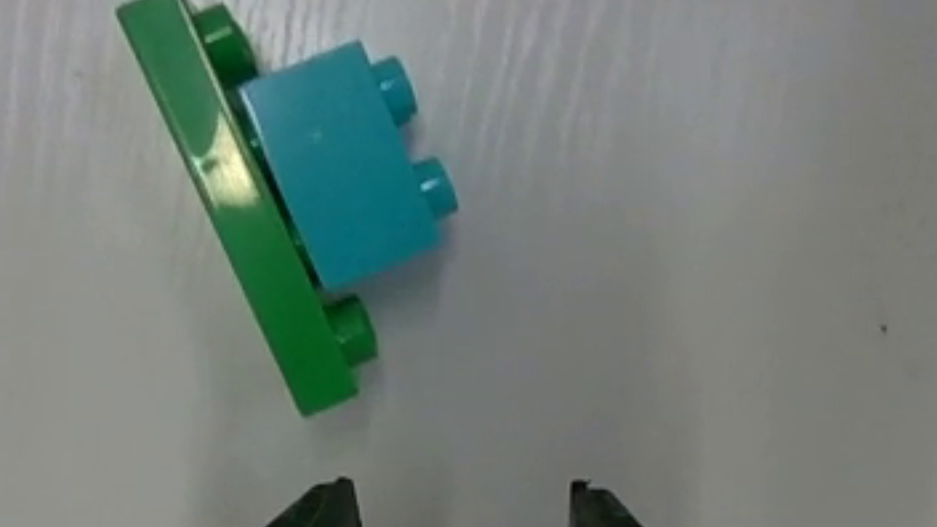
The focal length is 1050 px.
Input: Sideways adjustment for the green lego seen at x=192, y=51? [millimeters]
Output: 37 mm left.
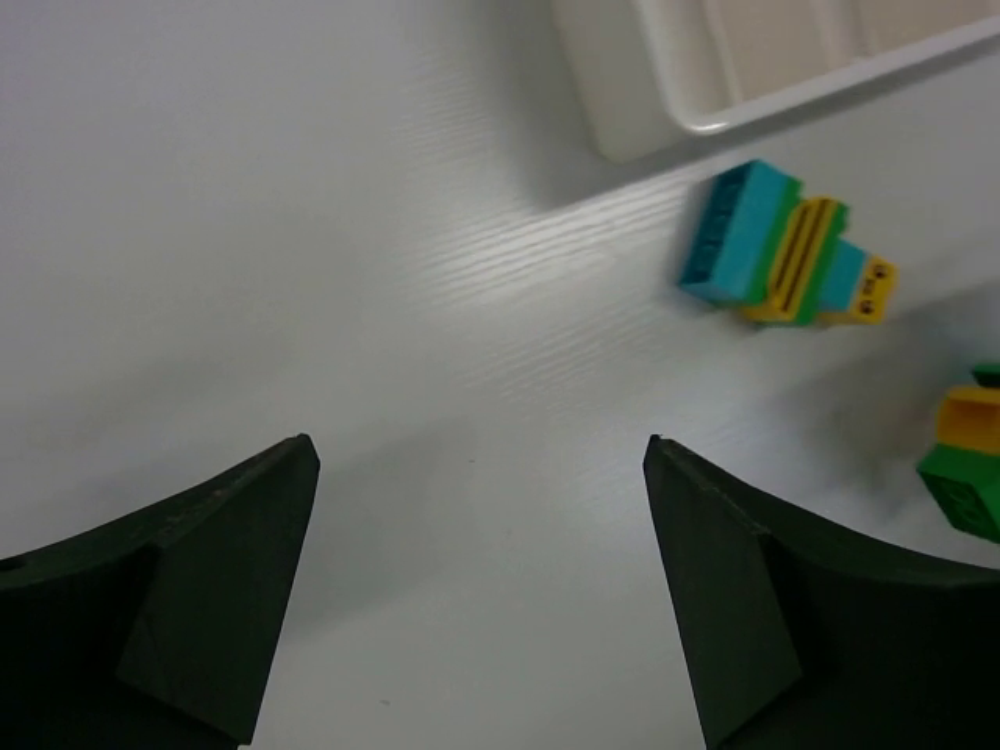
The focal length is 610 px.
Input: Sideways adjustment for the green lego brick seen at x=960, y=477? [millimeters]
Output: 226 mm right.
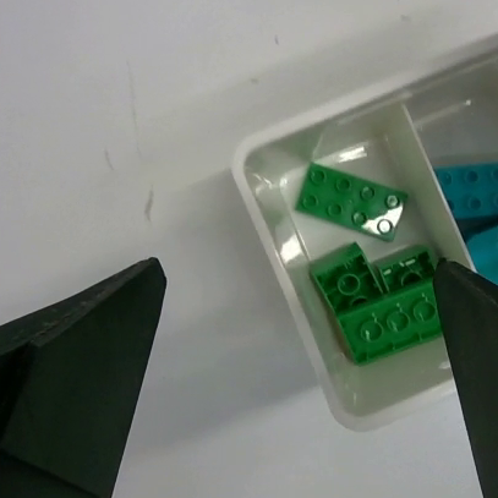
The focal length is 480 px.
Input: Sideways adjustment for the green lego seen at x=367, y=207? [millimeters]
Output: 38 mm right.
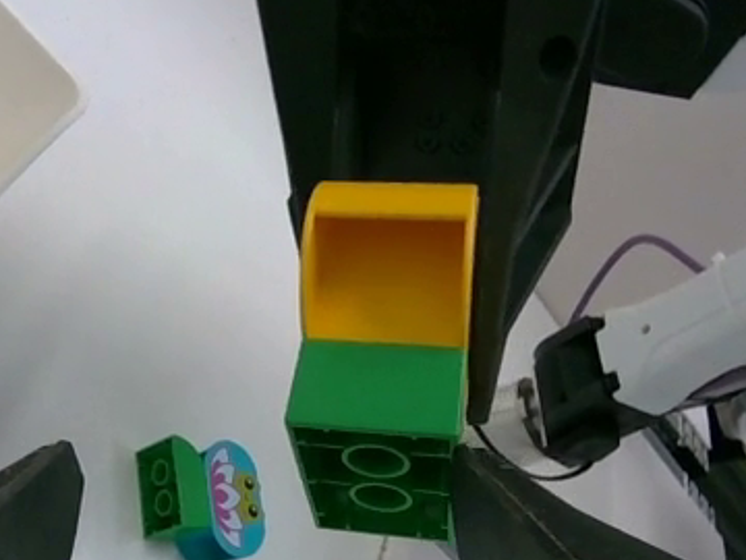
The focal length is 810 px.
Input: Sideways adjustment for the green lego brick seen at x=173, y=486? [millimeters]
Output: 55 mm left.
